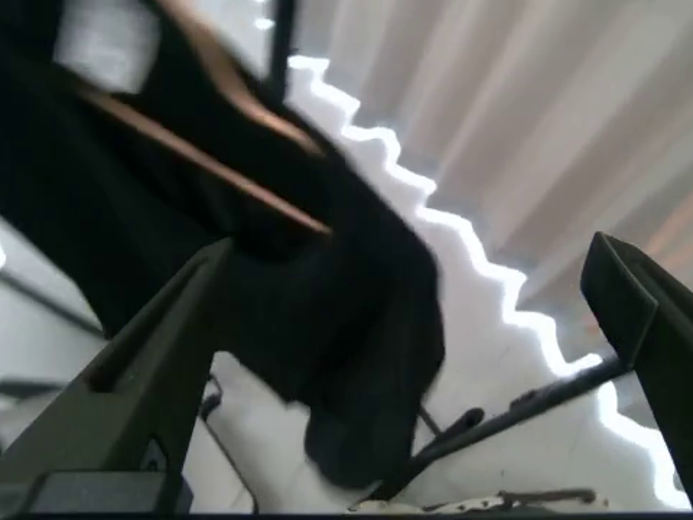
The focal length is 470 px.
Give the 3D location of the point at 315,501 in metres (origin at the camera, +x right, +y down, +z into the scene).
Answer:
(-0.064, 0.508, 0.984)

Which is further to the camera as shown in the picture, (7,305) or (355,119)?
(355,119)

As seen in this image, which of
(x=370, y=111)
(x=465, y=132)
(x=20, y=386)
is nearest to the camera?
(x=20, y=386)

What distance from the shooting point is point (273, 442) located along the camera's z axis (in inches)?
40.67

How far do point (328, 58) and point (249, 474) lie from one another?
126.7 cm

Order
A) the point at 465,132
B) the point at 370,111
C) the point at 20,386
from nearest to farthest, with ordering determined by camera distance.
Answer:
the point at 20,386 < the point at 465,132 < the point at 370,111

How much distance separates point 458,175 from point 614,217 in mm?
452

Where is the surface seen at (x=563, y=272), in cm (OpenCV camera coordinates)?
(54.0, 3.0, 113.0)

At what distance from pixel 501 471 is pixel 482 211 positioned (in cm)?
68.5

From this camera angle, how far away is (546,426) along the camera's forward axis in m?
1.150

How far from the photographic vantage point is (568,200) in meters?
1.077

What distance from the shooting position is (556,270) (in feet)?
3.783

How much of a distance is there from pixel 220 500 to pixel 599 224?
94.2 centimetres

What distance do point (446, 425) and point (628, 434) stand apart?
499 mm

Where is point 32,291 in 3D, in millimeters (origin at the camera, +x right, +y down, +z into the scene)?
(-688, 68, 1065)

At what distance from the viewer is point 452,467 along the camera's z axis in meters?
1.067

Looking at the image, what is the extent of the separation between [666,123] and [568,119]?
205 millimetres

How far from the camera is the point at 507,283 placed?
132.7cm

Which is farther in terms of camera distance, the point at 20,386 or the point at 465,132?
the point at 465,132

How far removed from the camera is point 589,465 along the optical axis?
44.02 inches

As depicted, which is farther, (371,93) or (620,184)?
(371,93)

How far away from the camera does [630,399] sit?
1.152 meters

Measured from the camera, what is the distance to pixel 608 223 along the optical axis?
100.5 cm
